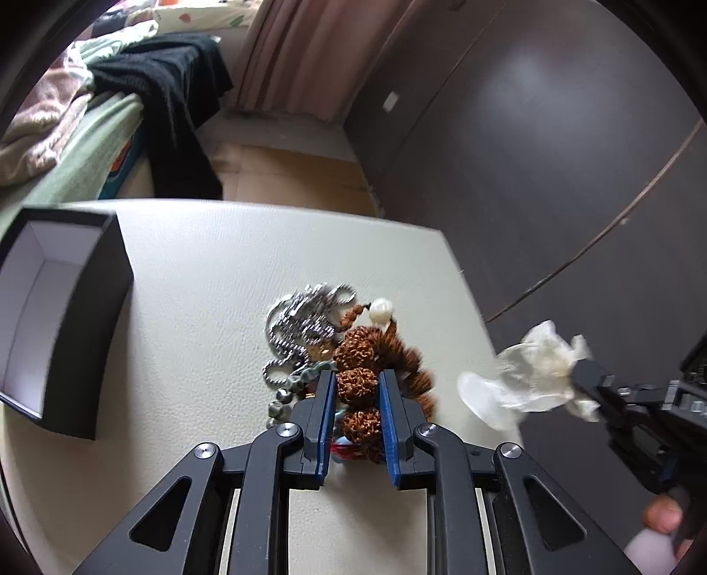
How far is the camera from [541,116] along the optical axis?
41.3 centimetres

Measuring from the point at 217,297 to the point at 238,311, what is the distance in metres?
0.018

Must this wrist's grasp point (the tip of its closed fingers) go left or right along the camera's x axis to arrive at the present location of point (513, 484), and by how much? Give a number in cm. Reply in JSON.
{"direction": "right", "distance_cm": 4.2}

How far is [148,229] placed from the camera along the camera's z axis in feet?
0.527

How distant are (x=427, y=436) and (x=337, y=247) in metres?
0.180

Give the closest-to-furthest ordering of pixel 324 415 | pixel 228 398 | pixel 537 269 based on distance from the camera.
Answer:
pixel 324 415 < pixel 228 398 < pixel 537 269

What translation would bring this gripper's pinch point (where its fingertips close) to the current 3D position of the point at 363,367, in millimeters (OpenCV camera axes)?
(4, -6, 0)

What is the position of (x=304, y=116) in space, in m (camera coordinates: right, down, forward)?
(-0.283, -1.061, 1.225)

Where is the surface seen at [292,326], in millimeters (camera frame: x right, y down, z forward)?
(-41, 12, 173)

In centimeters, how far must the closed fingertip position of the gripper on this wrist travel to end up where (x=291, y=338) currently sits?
5.8

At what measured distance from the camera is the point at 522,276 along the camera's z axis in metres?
0.528

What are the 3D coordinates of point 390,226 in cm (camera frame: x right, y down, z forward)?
(3.7, -8.4, 27.3)

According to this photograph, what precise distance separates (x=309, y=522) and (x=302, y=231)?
0.213m

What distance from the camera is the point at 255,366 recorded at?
0.503 feet

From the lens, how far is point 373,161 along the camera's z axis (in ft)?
3.563

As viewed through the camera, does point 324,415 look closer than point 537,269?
Yes

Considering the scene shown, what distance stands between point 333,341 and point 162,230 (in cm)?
15.8

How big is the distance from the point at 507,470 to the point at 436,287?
20.7cm

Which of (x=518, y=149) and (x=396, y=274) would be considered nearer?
(x=396, y=274)

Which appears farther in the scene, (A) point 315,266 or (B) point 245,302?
(A) point 315,266

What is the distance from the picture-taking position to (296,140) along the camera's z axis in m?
1.124

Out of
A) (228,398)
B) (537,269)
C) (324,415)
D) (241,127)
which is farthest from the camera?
(241,127)

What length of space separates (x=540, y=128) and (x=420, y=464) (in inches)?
28.46

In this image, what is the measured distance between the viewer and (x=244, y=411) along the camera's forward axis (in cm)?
13.7

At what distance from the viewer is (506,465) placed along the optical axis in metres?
0.060

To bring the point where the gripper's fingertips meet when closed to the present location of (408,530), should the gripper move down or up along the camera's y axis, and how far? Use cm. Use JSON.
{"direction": "down", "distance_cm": 11.1}

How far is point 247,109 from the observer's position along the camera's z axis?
1.050 metres
